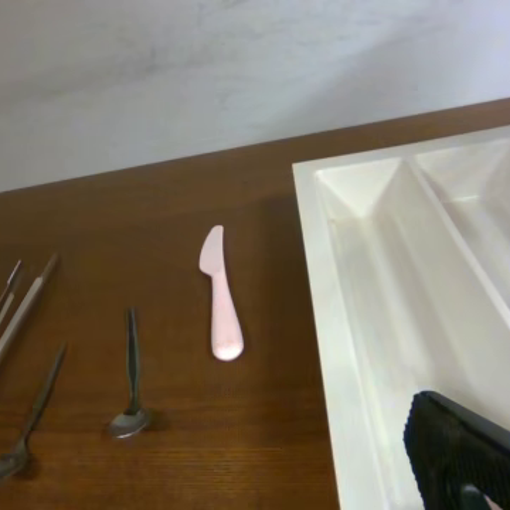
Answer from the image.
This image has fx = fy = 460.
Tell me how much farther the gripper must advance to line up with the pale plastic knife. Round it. 7 inches.
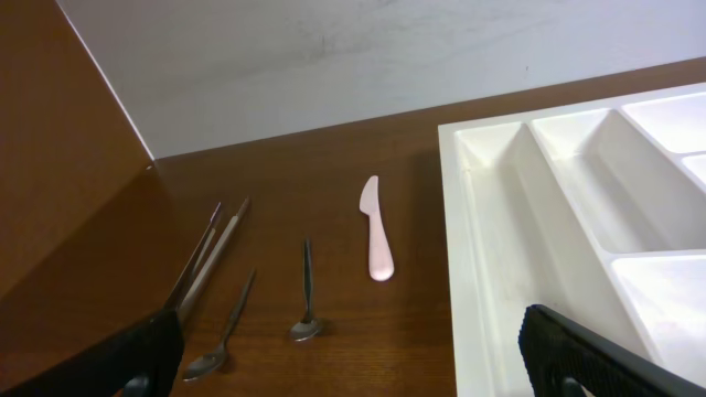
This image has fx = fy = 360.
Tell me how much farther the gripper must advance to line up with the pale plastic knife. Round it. 8 inches.
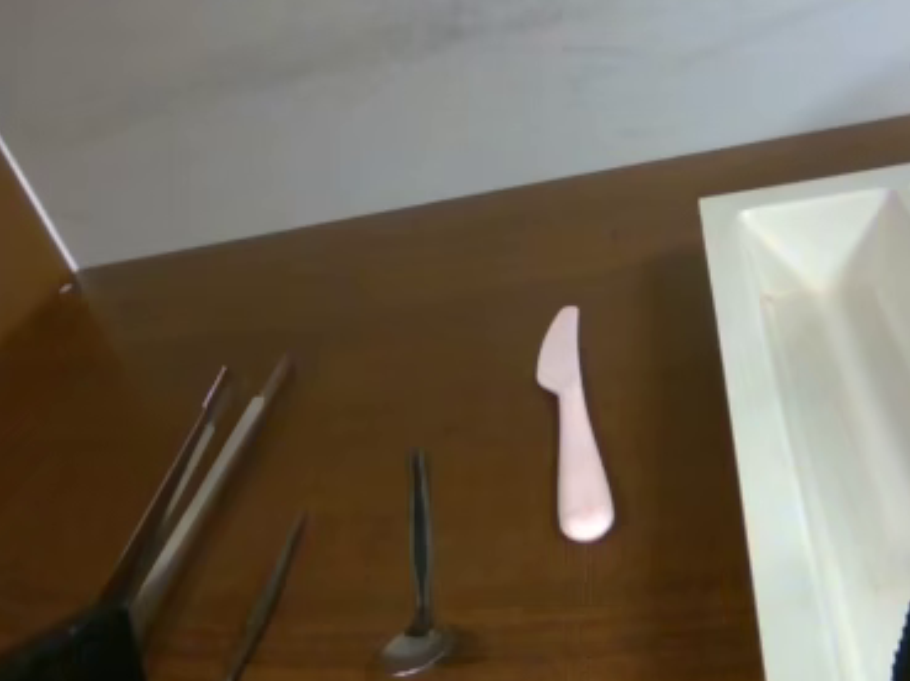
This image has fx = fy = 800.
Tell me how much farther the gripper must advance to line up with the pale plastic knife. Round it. 7 inches.
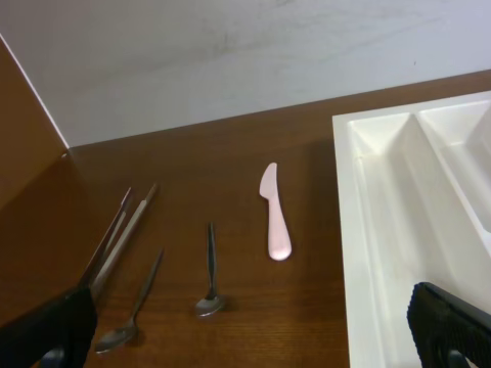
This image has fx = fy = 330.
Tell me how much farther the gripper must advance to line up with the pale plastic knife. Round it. 7 inches.
